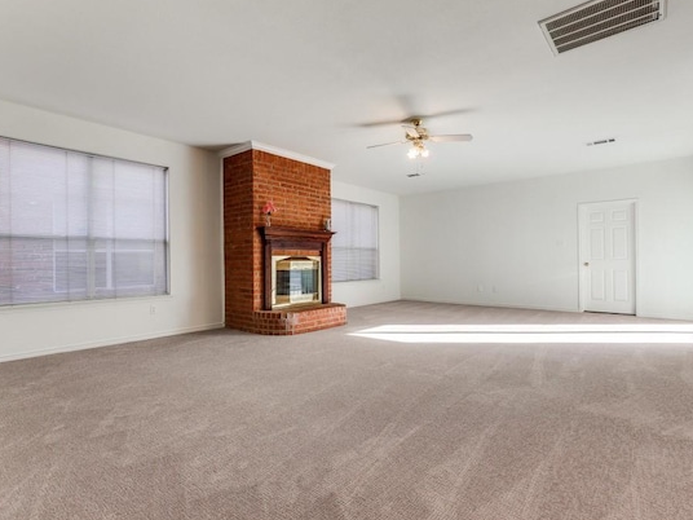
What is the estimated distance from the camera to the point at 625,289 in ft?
20.7

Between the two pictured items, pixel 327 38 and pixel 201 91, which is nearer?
pixel 327 38

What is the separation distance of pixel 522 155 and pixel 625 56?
2.81 m

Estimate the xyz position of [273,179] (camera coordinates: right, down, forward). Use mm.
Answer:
(-1028, -1143, 5415)

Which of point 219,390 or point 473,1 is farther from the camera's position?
point 219,390

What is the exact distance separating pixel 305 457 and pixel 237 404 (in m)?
0.91

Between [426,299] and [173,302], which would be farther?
[426,299]

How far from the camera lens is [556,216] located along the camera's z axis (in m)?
6.92

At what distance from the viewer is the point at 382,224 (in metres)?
8.67

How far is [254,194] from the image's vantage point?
518 centimetres

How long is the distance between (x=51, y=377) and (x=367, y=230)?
20.1 ft

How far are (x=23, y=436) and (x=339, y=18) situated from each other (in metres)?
3.13

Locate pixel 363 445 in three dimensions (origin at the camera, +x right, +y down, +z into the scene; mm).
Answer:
(94, 980, 2029)

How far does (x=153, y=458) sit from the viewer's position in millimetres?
1940

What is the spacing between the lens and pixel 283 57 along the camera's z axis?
9.72 ft

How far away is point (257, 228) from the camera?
520 centimetres

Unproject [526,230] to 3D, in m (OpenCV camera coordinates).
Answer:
(3.48, -0.56, 7.29)

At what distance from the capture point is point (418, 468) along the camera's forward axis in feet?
5.87

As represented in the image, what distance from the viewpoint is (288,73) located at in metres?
3.21

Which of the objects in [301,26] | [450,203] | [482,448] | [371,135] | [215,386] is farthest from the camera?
[450,203]

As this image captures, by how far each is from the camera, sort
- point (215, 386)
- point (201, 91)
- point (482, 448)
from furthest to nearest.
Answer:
point (201, 91) > point (215, 386) > point (482, 448)

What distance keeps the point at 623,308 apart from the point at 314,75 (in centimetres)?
627

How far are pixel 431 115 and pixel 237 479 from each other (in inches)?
147
